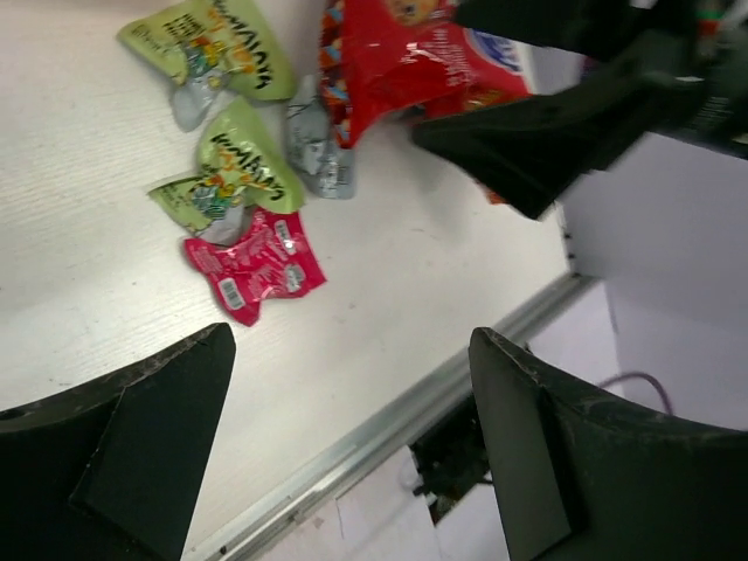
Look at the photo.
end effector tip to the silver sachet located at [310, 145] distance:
225 mm
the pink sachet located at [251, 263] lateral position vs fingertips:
left by 79 mm
